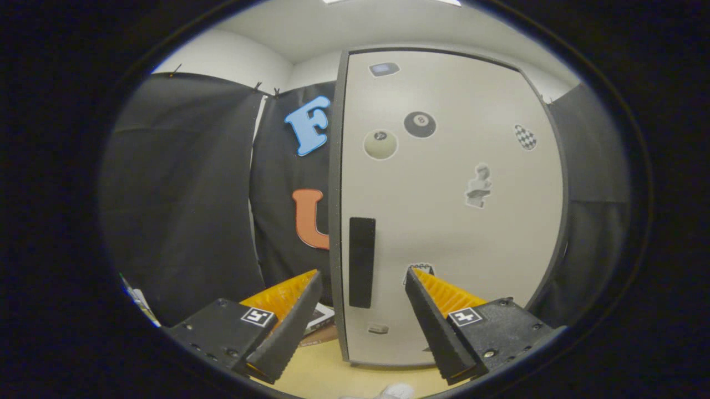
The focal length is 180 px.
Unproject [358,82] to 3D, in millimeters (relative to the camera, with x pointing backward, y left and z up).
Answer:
(-236, 3, 233)

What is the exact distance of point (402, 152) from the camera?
8.98 inches

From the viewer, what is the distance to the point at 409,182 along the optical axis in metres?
0.228

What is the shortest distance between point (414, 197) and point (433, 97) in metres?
0.177

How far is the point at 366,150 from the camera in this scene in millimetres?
242

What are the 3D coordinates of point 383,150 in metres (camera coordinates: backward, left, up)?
(-0.235, -0.031, 0.081)

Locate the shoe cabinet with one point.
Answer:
(449, 221)

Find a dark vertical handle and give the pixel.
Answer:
(361, 261)

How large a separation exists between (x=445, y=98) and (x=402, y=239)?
0.813 ft

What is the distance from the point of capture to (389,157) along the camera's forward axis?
23.4 centimetres

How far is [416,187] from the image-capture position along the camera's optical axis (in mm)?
226

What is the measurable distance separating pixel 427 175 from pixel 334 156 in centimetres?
13.8

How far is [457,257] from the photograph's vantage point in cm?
21.1

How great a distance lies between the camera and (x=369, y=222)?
0.241 meters

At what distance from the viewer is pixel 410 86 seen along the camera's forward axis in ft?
0.700

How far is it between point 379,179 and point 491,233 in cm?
18.5
